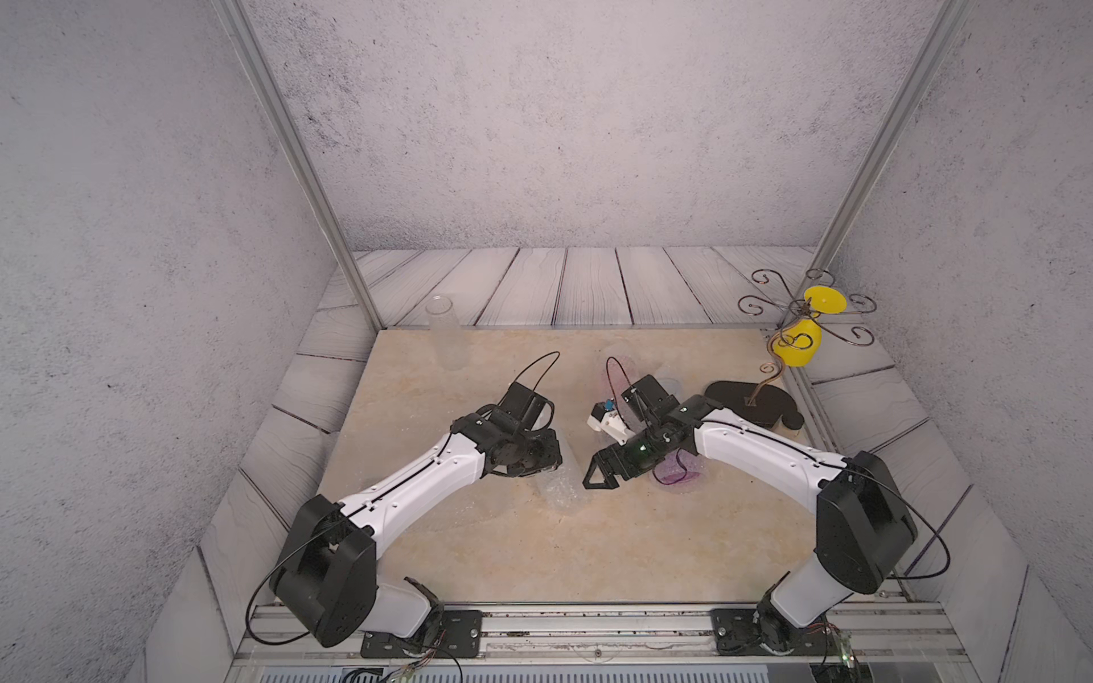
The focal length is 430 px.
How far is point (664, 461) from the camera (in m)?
0.73
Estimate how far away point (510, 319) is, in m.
1.26
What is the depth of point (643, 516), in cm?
88.5
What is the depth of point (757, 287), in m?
1.18
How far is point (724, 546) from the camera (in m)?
0.85
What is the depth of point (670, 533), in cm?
86.6
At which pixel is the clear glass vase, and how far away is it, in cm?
(449, 338), 118.8 cm
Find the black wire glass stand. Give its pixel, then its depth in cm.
(799, 321), 84.3 cm
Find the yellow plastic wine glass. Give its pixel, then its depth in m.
(796, 346), 0.747 m
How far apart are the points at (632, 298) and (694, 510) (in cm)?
58.2
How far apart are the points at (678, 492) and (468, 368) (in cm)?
61.1
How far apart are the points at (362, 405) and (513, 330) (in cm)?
43.8
